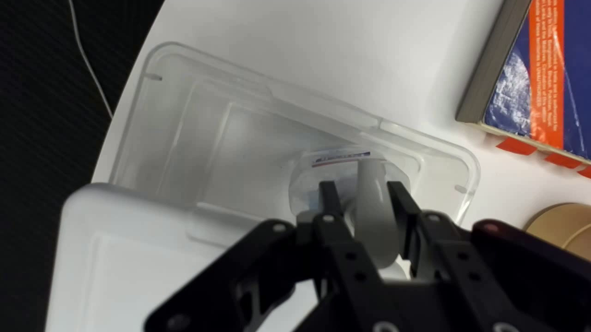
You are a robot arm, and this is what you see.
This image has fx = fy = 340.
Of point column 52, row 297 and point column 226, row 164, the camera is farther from point column 226, row 164.
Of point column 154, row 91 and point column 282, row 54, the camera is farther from point column 282, row 54.
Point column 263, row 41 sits 11.7 inches from the camera.
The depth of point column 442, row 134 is 12.1 inches.
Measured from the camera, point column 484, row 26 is 11.5 inches away.
